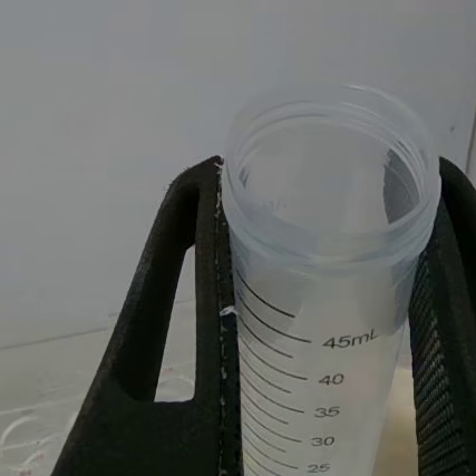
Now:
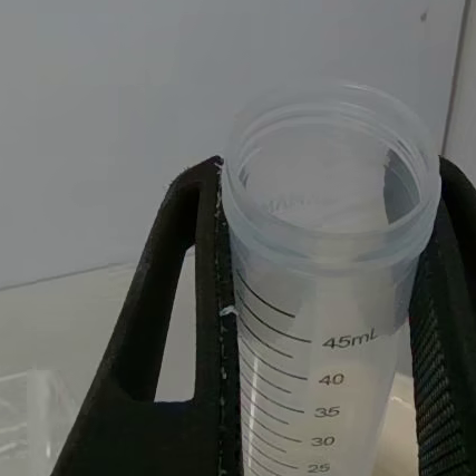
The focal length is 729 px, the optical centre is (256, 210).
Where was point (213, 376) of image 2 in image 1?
on the gripper
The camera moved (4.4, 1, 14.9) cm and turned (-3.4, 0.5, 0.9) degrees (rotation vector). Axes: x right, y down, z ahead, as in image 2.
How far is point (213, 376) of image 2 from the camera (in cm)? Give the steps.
In image 1: it moves with the camera, so can't triangulate
Depth ≈ 11.8 cm
